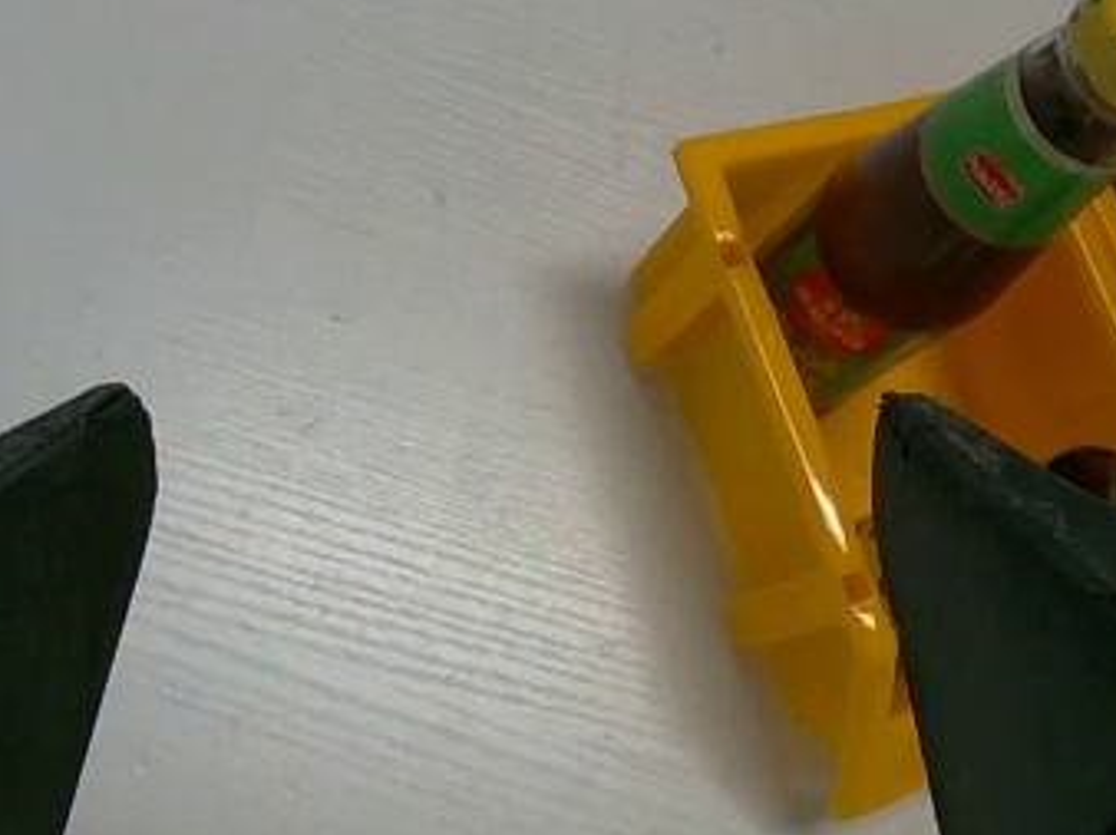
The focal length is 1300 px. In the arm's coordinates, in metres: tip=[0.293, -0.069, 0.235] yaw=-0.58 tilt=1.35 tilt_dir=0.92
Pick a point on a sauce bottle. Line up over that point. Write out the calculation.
Sauce bottle: at (926, 226)
Spot straight below the gripper: (291, 687)
Error right in the picture: about 0.123 m
Error up in the picture: about 0.093 m
Picture right, in the arm's axes = (cos(yaw), sin(yaw)) = (cos(-0.58), sin(-0.58)) = (0.836, -0.548)
Picture up, in the arm's axes = (-sin(yaw), cos(yaw)) = (0.548, 0.836)
Move = error right * picture right + error up * picture up = 0.123 * (0.836, -0.548) + 0.093 * (0.548, 0.836) = (0.154, 0.010) m
Goal = tip + move = (0.293, -0.069) + (0.154, 0.010) = (0.447, -0.059) m
Length of the move = sqrt(0.154^2 + 0.010^2) = 0.154 m
Lined up before moving (within 0.02 m)? 0.154 >= 0.02, so no
